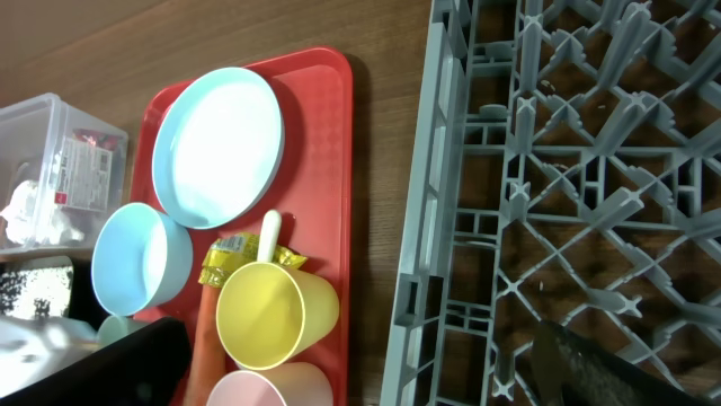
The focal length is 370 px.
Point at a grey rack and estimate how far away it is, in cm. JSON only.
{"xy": [429, 253], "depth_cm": 24.0}
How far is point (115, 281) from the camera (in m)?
0.410
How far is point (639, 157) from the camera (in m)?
0.251
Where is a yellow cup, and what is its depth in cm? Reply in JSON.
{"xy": [276, 315], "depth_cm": 32.5}
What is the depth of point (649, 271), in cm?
23.2
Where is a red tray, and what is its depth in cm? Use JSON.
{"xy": [309, 77], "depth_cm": 39.0}
